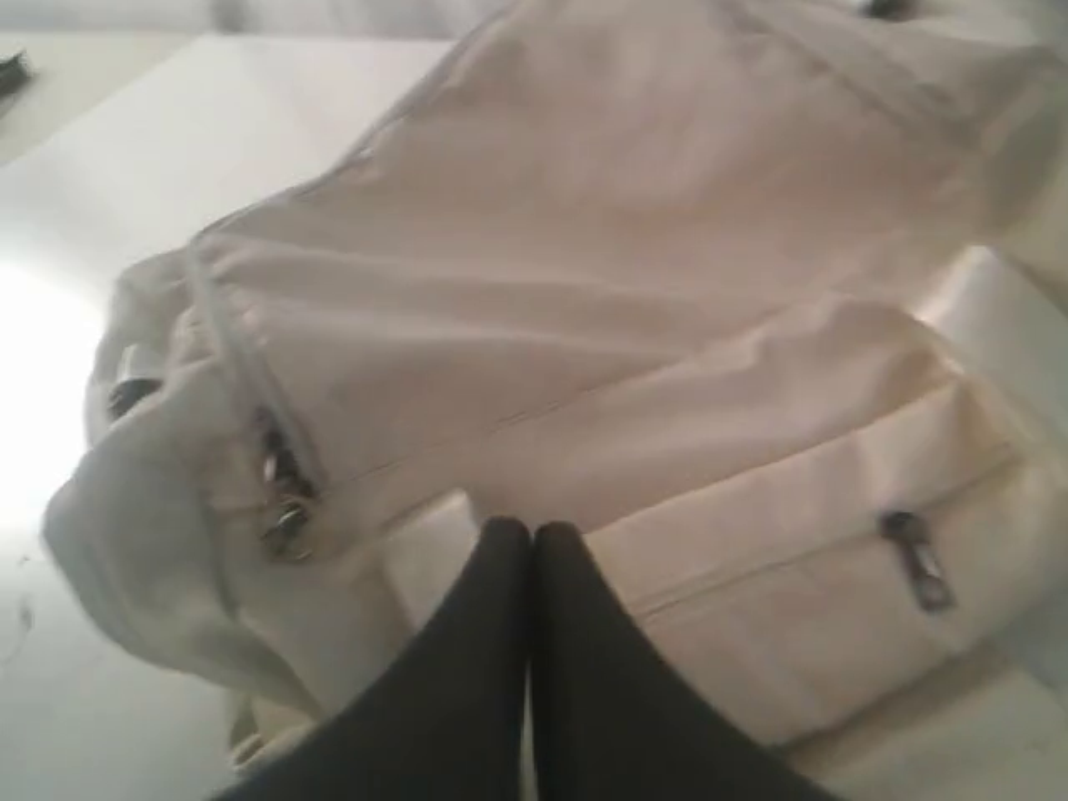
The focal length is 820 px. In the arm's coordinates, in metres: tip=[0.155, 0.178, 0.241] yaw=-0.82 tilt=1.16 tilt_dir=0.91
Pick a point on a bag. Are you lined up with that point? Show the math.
Bag: pixel (646, 284)
Spot straight below the gripper: below the picture
Offset right in the picture: about 0.006 m
Offset up in the picture: about 0.241 m
Picture right, in the arm's axes = (cos(yaw), sin(yaw)) = (cos(-0.82), sin(-0.82)) = (0.682, -0.731)
Picture up, in the arm's axes = (-sin(yaw), cos(yaw)) = (0.731, 0.682)
Move = offset right * picture right + offset up * picture up = 0.006 * (0.682, -0.731) + 0.241 * (0.731, 0.682) = (0.180, 0.160) m
New position = tip + move = (0.155, 0.178) + (0.180, 0.160) = (0.335, 0.338) m
Distance to move = sqrt(0.180^2 + 0.160^2) = 0.241 m
Lined up (within 0.02 m)? 0.241 >= 0.02, so no
